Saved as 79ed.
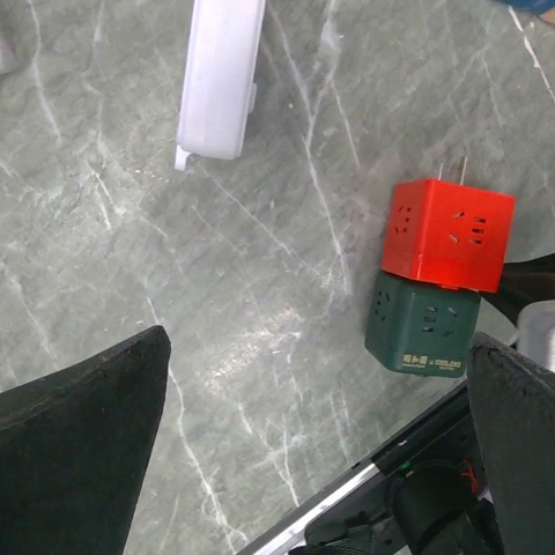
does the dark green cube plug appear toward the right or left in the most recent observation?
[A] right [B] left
[A]
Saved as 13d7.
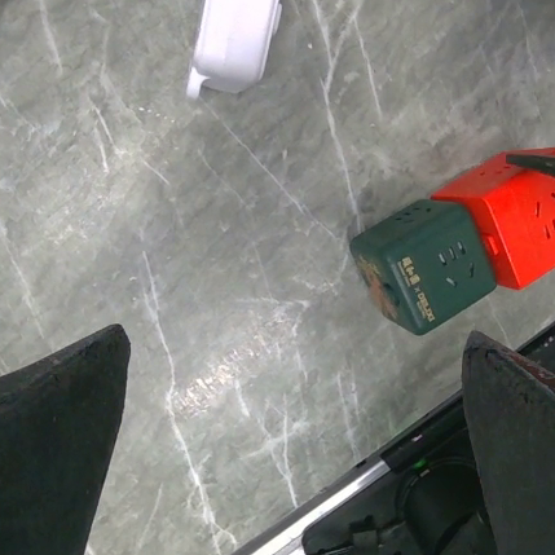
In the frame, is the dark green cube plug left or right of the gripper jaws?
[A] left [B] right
[B]
